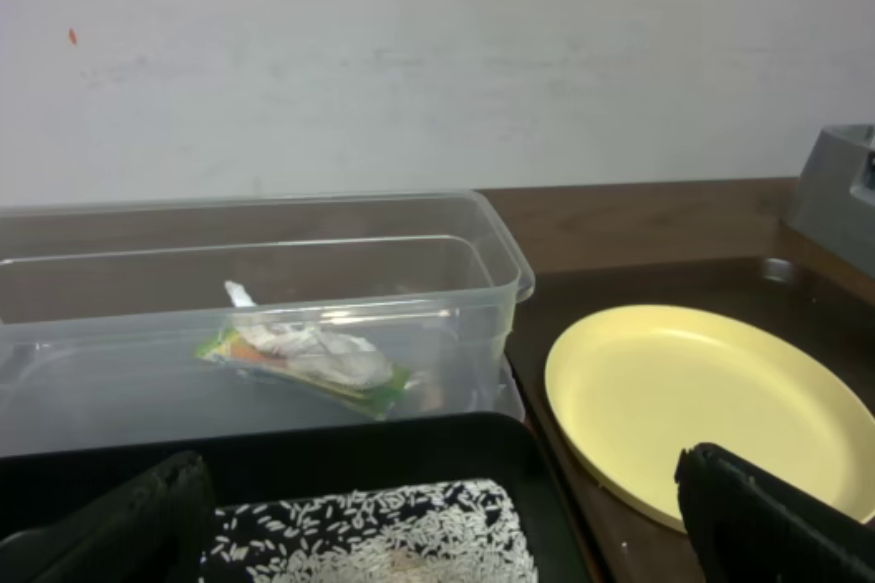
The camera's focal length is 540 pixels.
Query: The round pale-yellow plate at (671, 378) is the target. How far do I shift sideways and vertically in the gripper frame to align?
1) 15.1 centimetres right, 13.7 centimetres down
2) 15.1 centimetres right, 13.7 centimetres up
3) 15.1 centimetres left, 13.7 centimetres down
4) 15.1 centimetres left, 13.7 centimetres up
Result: 1) 15.1 centimetres right, 13.7 centimetres down
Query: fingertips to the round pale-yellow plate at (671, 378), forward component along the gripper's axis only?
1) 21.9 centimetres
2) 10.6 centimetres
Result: 1) 21.9 centimetres
